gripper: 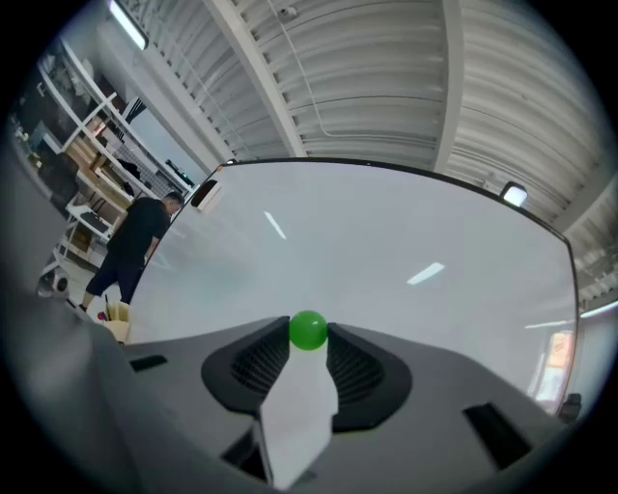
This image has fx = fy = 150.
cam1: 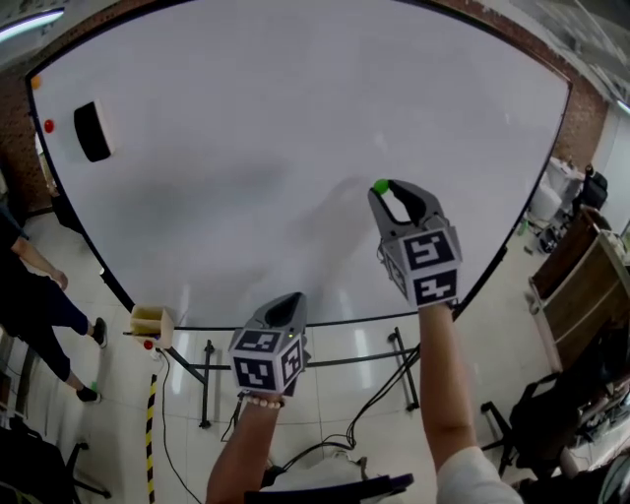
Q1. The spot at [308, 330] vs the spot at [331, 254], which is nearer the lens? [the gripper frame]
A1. Comparing how far the spot at [308, 330] and the spot at [331, 254] are from the camera, the nearer is the spot at [308, 330].

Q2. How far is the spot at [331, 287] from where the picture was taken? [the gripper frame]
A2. Measured from the camera, the spot at [331, 287] is 19.0 centimetres away.

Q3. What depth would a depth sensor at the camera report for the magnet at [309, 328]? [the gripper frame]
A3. The camera sees the magnet at [309, 328] at a depth of 10.2 centimetres.

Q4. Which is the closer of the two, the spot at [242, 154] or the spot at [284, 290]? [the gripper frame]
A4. Between the spot at [242, 154] and the spot at [284, 290], the one more in the foreground is the spot at [284, 290].

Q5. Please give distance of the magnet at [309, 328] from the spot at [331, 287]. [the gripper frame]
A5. The distance separating the magnet at [309, 328] and the spot at [331, 287] is roughly 9.4 centimetres.

